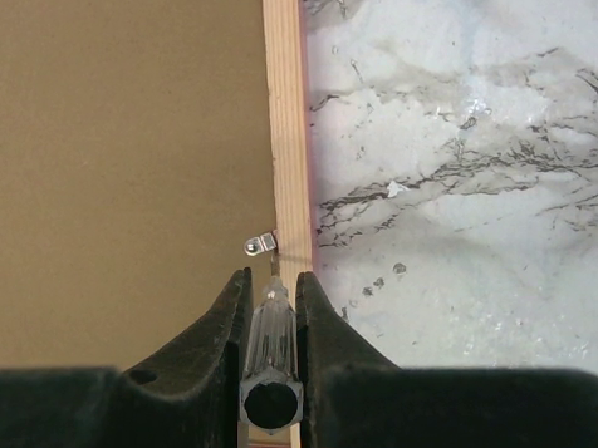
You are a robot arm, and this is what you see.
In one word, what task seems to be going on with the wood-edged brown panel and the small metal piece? Assembly
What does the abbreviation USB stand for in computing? Universal Serial Bus
Can you tell how far the small metal clip near 260,244 is from the camera (mm)? Reply in plain English. Its depth is about 226 millimeters.
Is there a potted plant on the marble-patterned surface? No, there isn't
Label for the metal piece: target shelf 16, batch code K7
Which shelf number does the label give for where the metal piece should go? The label says it should go on shelf 16.
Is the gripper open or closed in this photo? The gripper looks mostly closed, with its two fingers near each other.
